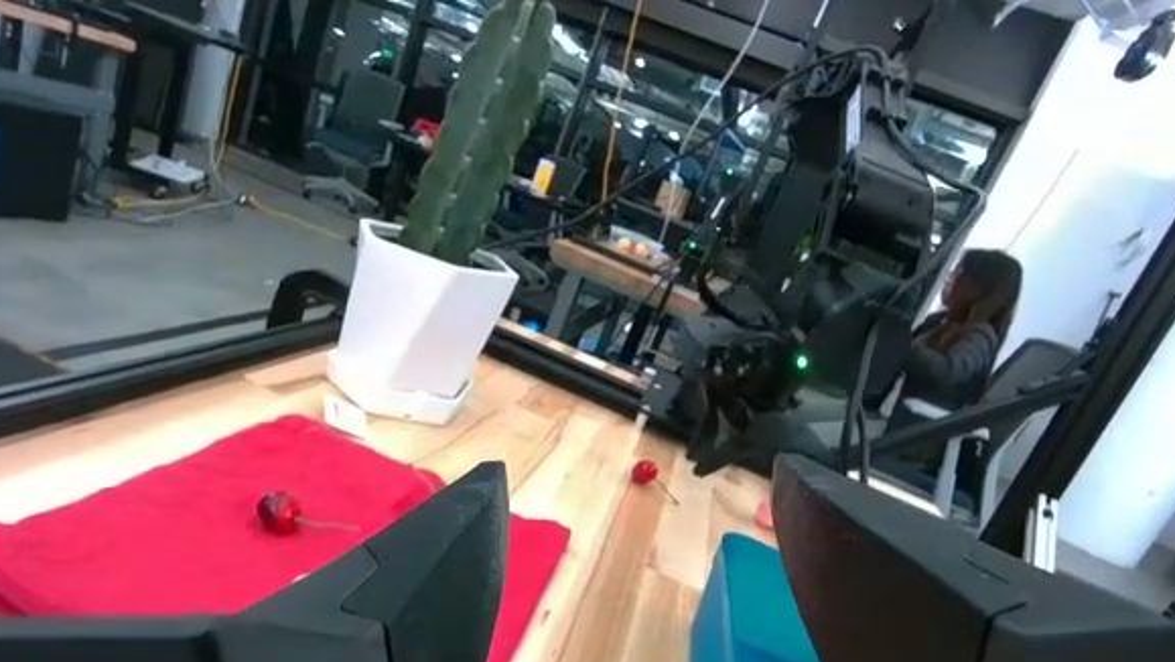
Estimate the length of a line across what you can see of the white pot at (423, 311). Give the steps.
True size ≈ 11.6 cm
Edges: (346, 307), (480, 348)
Size in the image = √((480 - 346)² + (348 - 307)²) = 140 px
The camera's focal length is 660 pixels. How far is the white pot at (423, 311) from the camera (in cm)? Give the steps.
Distance = focal length × true size / size in the image = 660 × 11.6 / 140 = 54.7 cm
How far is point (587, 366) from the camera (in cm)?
85.8
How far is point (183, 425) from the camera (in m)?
0.436
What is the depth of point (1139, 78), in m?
3.880
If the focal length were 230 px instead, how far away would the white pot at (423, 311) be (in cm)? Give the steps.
Distance = focal length × true size / size in the image = 230 × 11.6 / 140 = 19.1 cm
